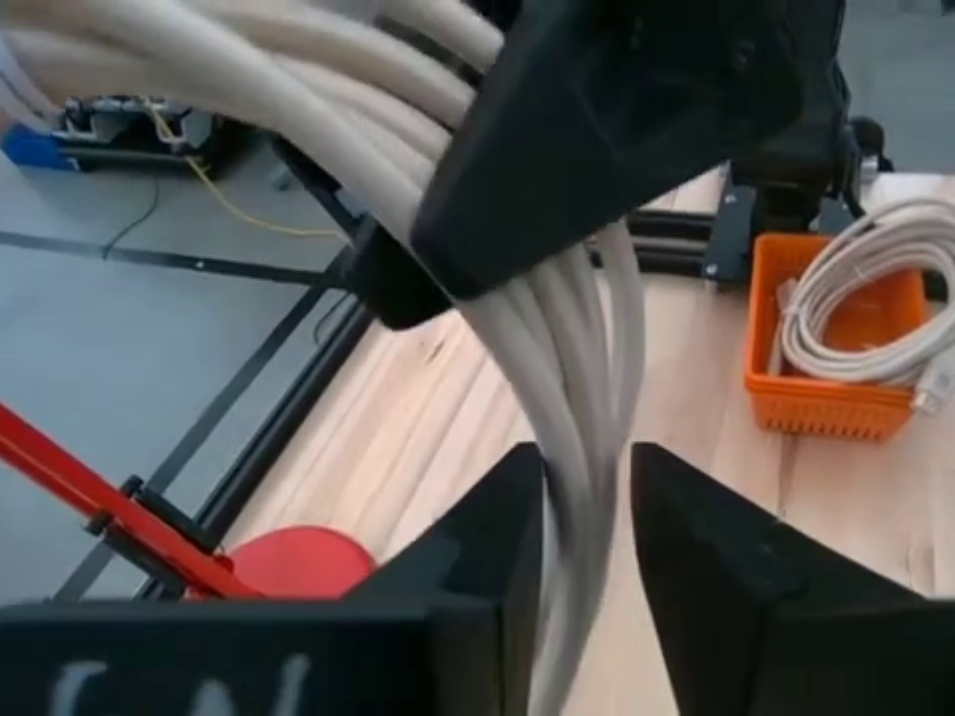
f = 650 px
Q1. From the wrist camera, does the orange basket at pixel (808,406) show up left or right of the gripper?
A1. Right

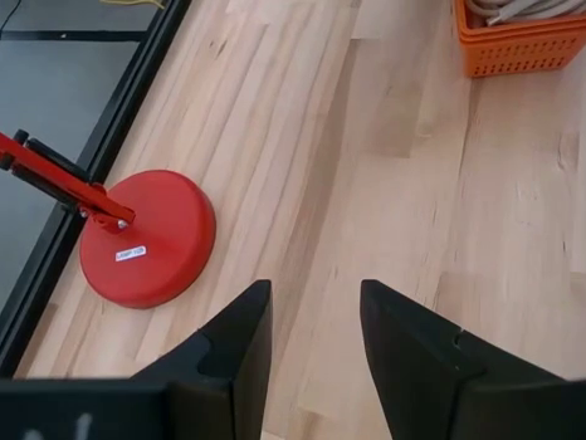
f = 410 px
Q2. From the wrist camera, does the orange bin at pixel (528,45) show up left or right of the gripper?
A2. Right

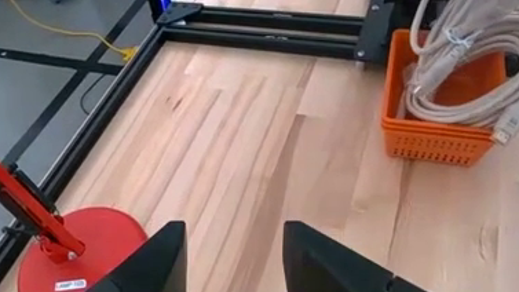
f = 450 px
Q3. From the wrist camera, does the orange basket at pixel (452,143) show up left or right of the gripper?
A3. Right

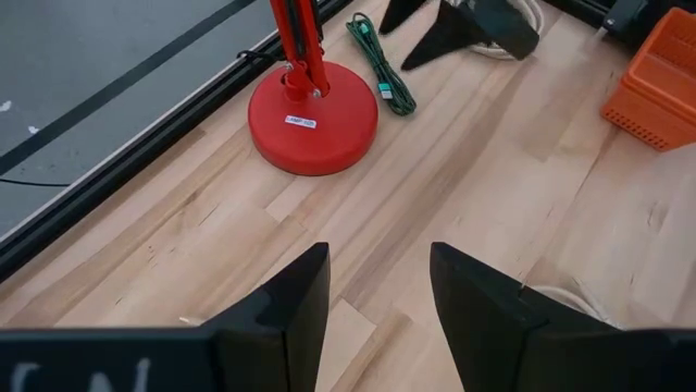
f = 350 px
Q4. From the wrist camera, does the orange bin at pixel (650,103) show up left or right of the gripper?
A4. Right

